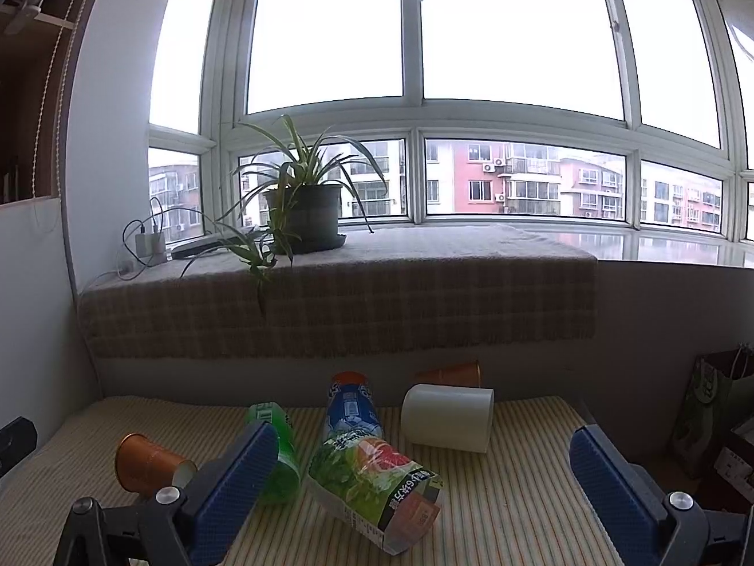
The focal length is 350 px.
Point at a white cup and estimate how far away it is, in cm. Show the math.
Location: (447, 417)
Edges: (400, 412), (492, 422)
Span in pixels = √((492 − 400)² + (422 − 412)²) = 93 px
Physical span ≈ 9.9 cm
Depth = focal length × physical span / span in pixels = 350 × 9.9 / 93 = 37.3 cm
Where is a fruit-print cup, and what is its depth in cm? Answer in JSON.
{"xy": [376, 484], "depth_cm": 23.9}
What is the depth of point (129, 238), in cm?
58.2
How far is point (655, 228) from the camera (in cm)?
121.0
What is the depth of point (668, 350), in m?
0.53
